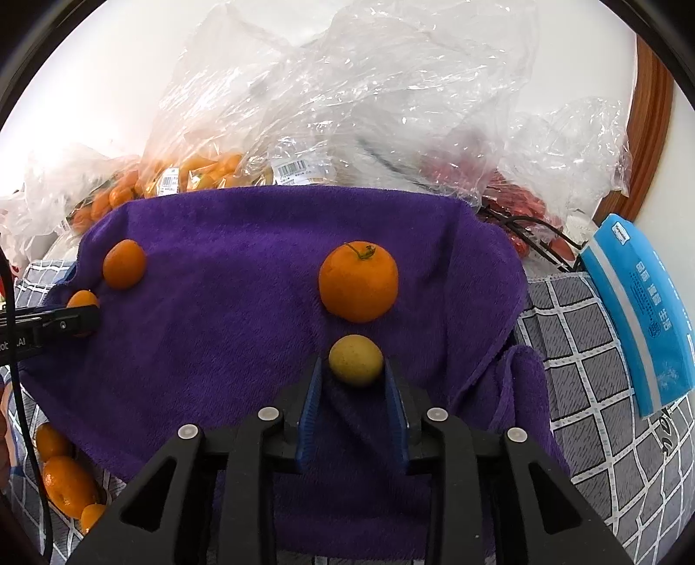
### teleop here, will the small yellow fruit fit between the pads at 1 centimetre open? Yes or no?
no

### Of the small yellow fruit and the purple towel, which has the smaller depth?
the small yellow fruit

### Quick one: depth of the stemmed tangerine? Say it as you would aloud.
thirteen centimetres

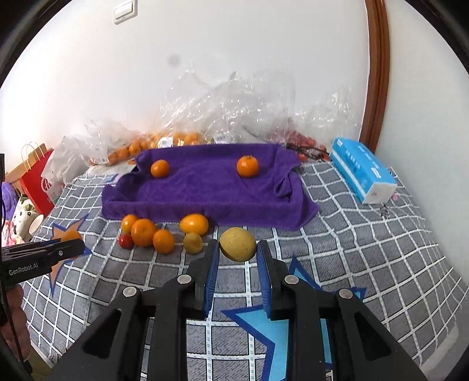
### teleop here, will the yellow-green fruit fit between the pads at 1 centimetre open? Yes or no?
no

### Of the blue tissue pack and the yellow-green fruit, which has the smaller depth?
the yellow-green fruit

